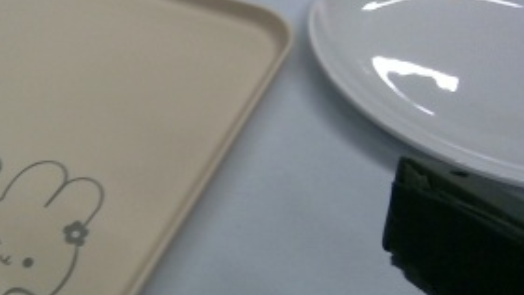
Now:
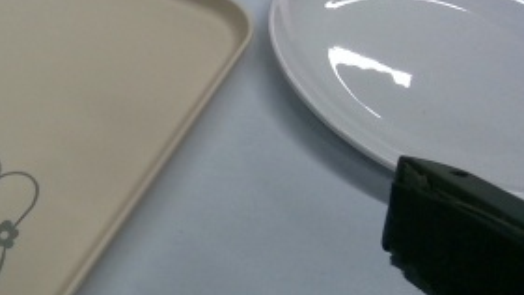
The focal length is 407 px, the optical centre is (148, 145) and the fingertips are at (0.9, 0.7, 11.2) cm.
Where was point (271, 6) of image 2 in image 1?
[309, 12]
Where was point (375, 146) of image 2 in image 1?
[428, 141]
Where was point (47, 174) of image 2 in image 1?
[110, 179]
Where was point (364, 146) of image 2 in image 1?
[414, 139]
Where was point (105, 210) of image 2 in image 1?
[166, 209]
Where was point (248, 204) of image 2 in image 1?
[300, 200]
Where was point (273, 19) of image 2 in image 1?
[312, 24]
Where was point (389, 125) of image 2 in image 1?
[441, 120]
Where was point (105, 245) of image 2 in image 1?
[169, 240]
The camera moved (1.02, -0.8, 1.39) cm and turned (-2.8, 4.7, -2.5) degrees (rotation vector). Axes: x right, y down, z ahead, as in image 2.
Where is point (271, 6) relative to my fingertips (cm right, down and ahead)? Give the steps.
Same point in image 1: (309, 12)
Lens distortion: small
With the camera's turn undone = (309, 12) rotated by (2.8, -4.7, 2.5) degrees = (280, 0)
Shift in x = 280 - 271 = 9 px, too small to triangulate
Estimated depth: about 24.5 cm
Right of the camera = (x - centre x) * depth / focal length = (271 - 148) * 24.5 / 407 = 7.4 cm
Down from the camera = (y - centre y) * depth / focal length = (6 - 145) * 24.5 / 407 = -8.4 cm
Offset = (right, down, depth) - fingertips = (7.4, -8.4, 24.5) - (0.9, 0.7, 11.2) = (6.5, -9.1, 13.3) cm
If I closed now, would that point be between the fingertips? no
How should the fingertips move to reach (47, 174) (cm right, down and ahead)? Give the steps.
Same point in image 1: (110, 179)
Lens distortion: small
With the camera's turn undone = (110, 179) rotated by (2.8, -4.7, 2.5) degrees = (75, 157)
Shift in x = 75 - 47 = 28 px
Pixels from centre = 75 - 148 = -73 px
Depth = (focal length * move right - pixels from centre * move ahead) / shift = (407 * 1.02 - (-73) * 1.39) / 28 = (415.14 - (-101.47)) / 28 = 516.61 / 28 = 18.5 cm
Right of the camera = (x - centre x) * depth / focal length = (47 - 148) * 18.5 / 407 = -4.6 cm
Down from the camera = (y - centre y) * depth / focal length = (174 - 145) * 18.5 / 407 = 1.3 cm
Offset = (right, down, depth) - fingertips = (-4.6, 1.3, 18.5) - (0.9, 0.7, 11.2) = (-5.5, 0.6, 7.3) cm
If I closed now, would that point be between the fingertips? no
